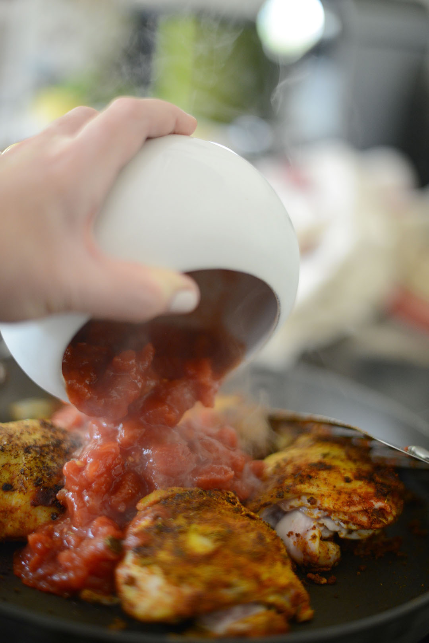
### Camera distance of the spiced chicken piece near x=208, y=566 (cm)?
35.0 centimeters

### Which is further into the scene, the spot at pixel x=106, y=269 or the spot at pixel x=103, y=462?
The spot at pixel x=103, y=462

### What depth does the camera see the spot at pixel x=102, y=477 at (cm)?
40.3 centimeters

### From this vantage point, how far off is the spot at pixel x=139, y=541 (cm)?
36.3 centimeters

